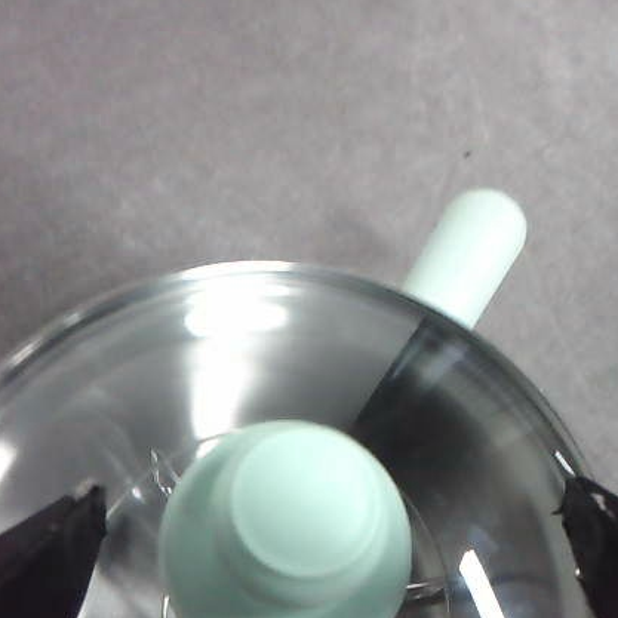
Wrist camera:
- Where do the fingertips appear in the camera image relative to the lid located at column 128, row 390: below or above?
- The fingertips appear below the lid located at column 128, row 390 in the camera image.
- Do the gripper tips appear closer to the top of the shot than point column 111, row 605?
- Yes.
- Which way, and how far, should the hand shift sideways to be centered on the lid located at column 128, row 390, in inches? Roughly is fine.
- 2 inches left.
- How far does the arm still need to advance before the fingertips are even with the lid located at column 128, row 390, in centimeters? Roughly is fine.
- About 5 centimeters along the axis.
